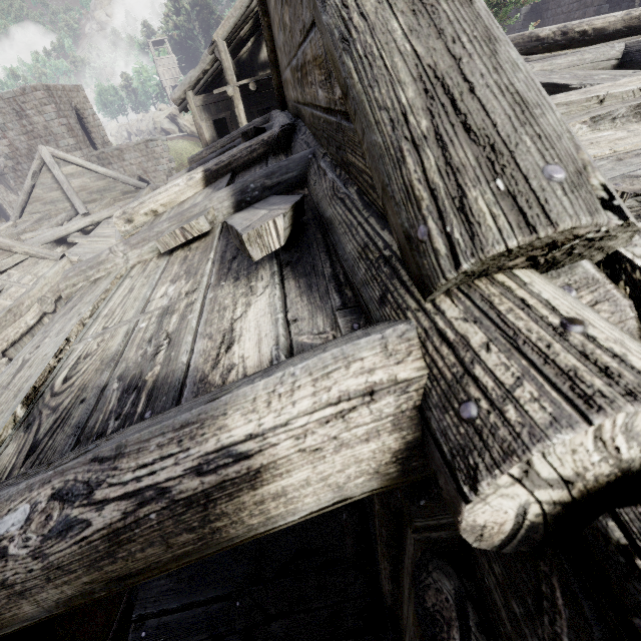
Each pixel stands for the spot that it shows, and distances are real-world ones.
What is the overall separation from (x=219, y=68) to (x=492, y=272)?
21.9m

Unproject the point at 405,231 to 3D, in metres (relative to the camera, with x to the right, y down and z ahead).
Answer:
(0.21, -0.21, 0.78)

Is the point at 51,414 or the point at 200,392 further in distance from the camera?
the point at 51,414

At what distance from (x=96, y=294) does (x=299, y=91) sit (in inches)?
100

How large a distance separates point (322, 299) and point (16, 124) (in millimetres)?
33534

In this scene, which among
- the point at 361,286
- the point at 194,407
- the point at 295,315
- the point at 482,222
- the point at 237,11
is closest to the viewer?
the point at 482,222

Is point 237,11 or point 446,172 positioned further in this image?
point 237,11

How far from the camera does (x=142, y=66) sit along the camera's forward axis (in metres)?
75.4

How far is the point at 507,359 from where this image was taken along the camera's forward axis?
0.55 meters

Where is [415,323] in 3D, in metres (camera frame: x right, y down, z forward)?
(0.22, 0.01, 0.75)

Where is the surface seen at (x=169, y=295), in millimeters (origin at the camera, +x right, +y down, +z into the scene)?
(-866, -141, 1841)

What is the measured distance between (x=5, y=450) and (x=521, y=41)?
10.3 metres

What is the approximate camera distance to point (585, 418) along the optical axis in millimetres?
429

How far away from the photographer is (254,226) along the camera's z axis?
4.27 feet

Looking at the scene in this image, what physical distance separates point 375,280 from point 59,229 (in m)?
18.3

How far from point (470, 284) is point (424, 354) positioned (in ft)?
0.58

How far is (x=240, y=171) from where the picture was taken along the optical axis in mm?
3979

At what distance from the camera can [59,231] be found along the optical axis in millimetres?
14312

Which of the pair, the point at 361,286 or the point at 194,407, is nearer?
the point at 194,407

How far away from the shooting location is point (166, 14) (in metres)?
57.6

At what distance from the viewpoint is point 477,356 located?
1.93ft

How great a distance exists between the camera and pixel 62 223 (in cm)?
1756

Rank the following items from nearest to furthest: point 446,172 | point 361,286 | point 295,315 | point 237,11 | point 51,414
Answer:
point 446,172
point 361,286
point 295,315
point 51,414
point 237,11
